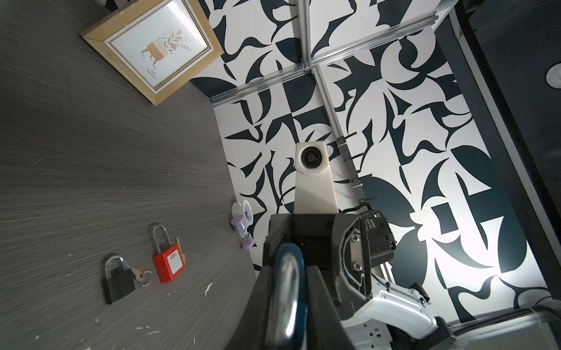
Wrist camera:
Operator: Depth difference? the point at (404, 152) vs. the point at (204, 206).
Robot: 23.1 centimetres
Operator: Along the viewing direction, how far away is the point at (473, 37)?
Robot: 177.5 centimetres
Operator: whats closer to the camera the point at (326, 202) or the point at (292, 47)
Robot: the point at (326, 202)
Operator: If I'm looking through this camera, how far away is the point at (392, 211)?
Robot: 72.1 centimetres
Operator: From where this photo was taken, how far away is the point at (267, 170)?
Robot: 79.7 centimetres
